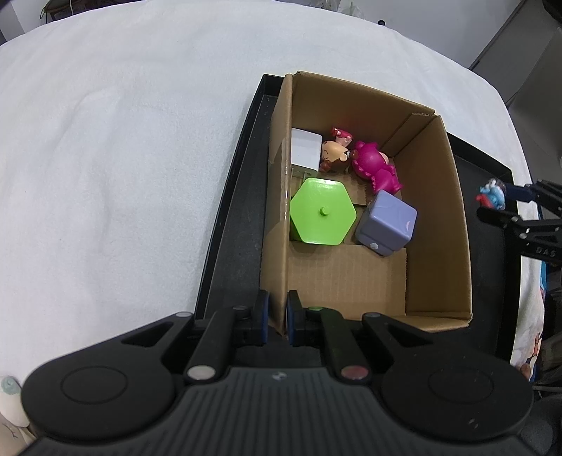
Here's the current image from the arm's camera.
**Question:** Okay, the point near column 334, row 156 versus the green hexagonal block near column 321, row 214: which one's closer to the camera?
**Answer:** The green hexagonal block is the nearer one.

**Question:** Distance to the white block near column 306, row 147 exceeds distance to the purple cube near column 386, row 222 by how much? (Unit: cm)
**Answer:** The white block near column 306, row 147 sits 3.2 cm further back.

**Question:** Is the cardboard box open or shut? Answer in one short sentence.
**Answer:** The cardboard box is open.

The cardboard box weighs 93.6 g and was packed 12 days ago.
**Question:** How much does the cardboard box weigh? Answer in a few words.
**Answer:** 93.6 g

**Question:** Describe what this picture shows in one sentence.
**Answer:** A black gripper points toward an open cardboard box holding a few small colourful objects, on a black surface with white material around it.

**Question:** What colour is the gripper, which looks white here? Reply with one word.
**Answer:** Black

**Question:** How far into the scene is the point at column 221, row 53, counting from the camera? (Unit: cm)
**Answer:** Its depth is about 32.3 cm.

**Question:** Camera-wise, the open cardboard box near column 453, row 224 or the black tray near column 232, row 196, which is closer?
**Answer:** The open cardboard box is nearer the lens.

